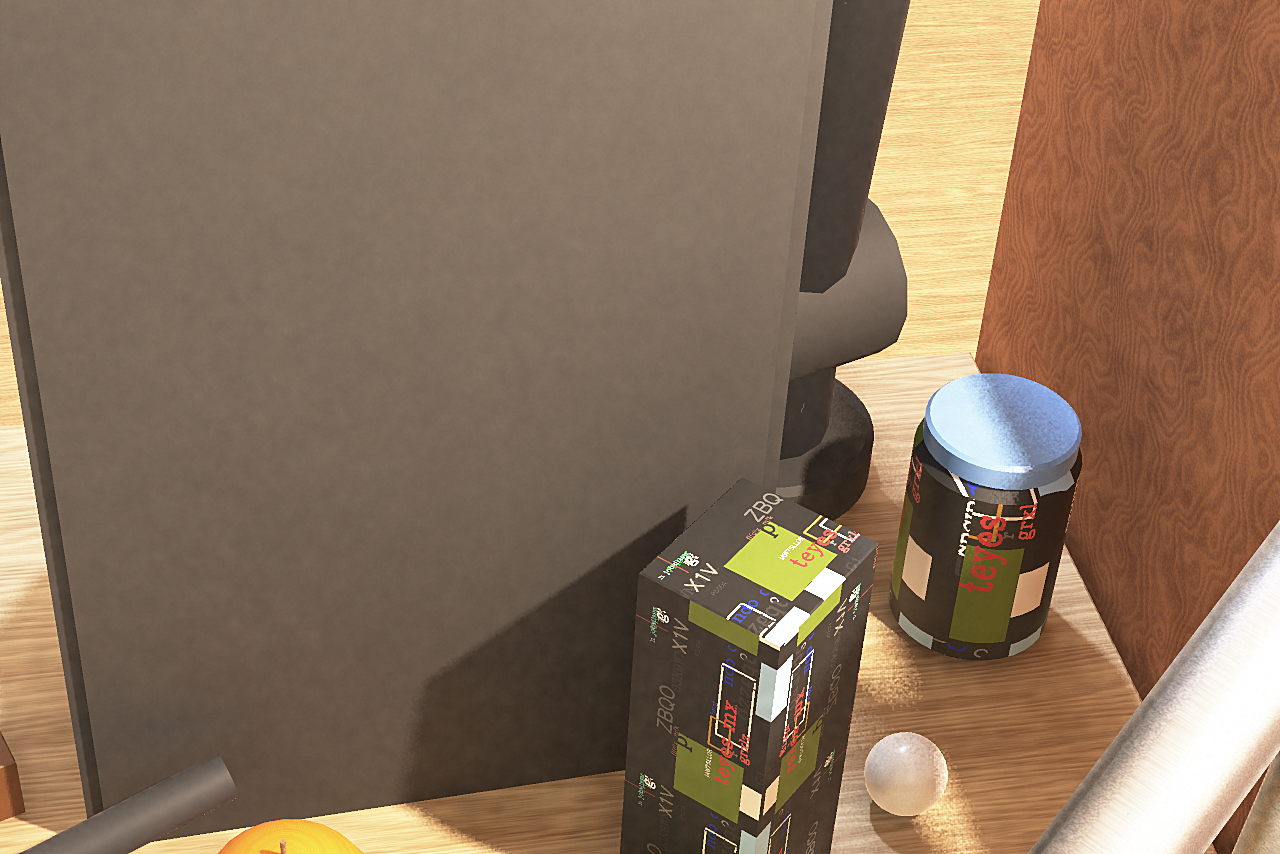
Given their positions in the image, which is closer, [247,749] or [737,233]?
[737,233]

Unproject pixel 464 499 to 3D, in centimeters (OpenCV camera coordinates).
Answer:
(-7.5, 3.1, 95.4)

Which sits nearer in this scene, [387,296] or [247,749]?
[387,296]

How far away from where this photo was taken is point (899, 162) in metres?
2.98

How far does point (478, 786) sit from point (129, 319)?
1.071 ft

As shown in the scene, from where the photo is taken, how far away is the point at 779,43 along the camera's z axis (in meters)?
0.85

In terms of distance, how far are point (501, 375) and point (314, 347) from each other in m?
0.08

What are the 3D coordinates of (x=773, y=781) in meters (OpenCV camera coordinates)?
(0.056, 0.149, 0.939)

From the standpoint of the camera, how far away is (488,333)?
901 mm

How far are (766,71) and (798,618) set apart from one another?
21.6 centimetres

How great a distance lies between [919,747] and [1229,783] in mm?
399

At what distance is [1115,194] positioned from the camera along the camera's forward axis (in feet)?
3.77

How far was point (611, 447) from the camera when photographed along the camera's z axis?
0.95 metres

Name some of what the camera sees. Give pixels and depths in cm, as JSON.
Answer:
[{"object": "ball", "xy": [905, 774], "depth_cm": 105.0}]

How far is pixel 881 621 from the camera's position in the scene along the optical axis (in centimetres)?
118.0

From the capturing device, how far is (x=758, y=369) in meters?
0.95

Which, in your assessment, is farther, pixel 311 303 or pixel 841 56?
pixel 841 56

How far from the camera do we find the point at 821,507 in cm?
122.0
